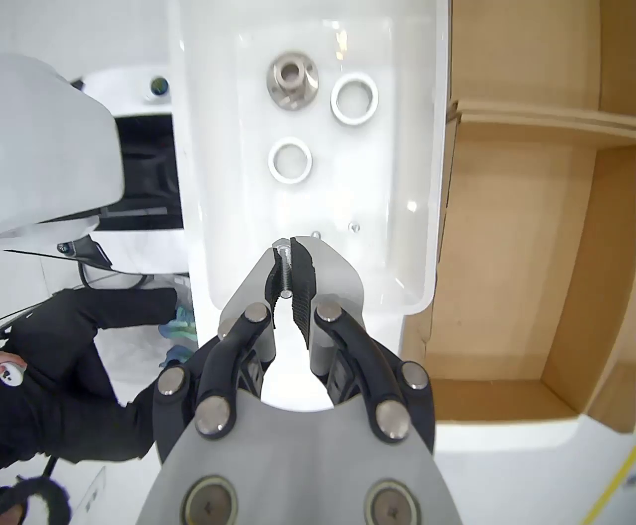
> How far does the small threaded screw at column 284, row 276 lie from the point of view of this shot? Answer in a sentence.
Looking through the camera, the small threaded screw at column 284, row 276 is about 13 centimeters away.
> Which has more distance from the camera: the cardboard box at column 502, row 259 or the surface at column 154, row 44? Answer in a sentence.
Of the surface at column 154, row 44 and the cardboard box at column 502, row 259, the one sitting further away is the surface at column 154, row 44.
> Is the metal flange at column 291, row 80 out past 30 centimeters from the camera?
no
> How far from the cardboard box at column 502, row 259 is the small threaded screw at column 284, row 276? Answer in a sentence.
The real-world distance between the small threaded screw at column 284, row 276 and the cardboard box at column 502, row 259 is approximately 29 centimeters.
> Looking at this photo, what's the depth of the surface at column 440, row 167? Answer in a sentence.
From the lens, the surface at column 440, row 167 is about 17 centimeters away.
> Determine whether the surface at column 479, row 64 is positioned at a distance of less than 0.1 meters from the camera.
no
